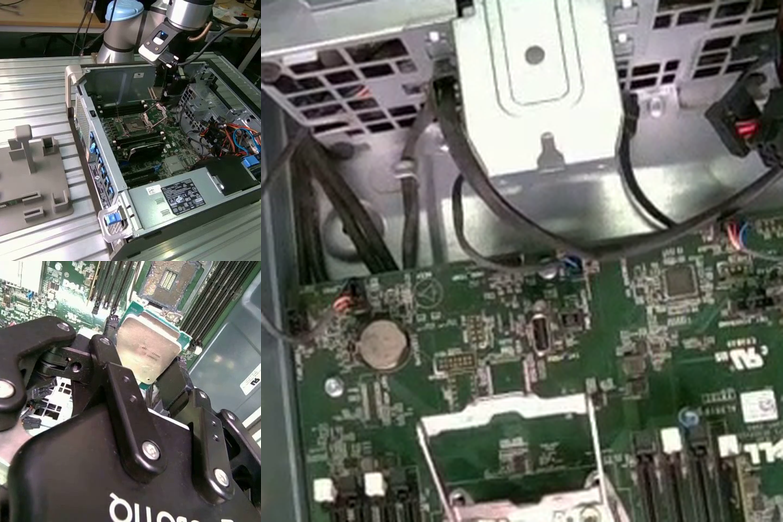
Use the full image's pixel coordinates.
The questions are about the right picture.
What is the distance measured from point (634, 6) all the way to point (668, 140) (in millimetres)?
85

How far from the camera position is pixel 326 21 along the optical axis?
246 mm

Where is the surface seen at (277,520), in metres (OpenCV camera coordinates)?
(-0.092, 0.098, 0.272)

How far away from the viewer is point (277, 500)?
27.5cm

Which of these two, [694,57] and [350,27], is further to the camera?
[694,57]

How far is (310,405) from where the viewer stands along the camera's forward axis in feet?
1.001

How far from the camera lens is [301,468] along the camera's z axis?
299mm

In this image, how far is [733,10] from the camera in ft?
0.867

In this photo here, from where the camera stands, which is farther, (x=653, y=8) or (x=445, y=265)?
(x=445, y=265)

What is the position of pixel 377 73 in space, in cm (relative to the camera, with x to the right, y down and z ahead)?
(-5.2, -6.7, 27.2)

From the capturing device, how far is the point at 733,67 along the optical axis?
1.025ft

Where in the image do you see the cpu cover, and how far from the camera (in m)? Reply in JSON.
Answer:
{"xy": [509, 439], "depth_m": 0.296}

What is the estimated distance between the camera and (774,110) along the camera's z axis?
22.3cm

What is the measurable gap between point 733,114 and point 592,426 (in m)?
0.128

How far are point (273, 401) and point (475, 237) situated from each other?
10.8 cm

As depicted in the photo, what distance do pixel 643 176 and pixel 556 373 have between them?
0.091 meters

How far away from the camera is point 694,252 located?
30.4 cm
